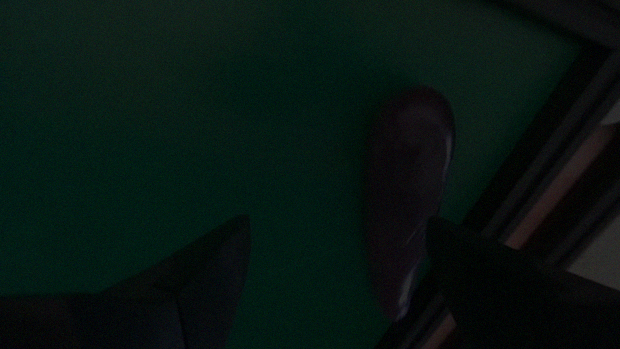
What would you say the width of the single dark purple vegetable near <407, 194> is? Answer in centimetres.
3.9 cm
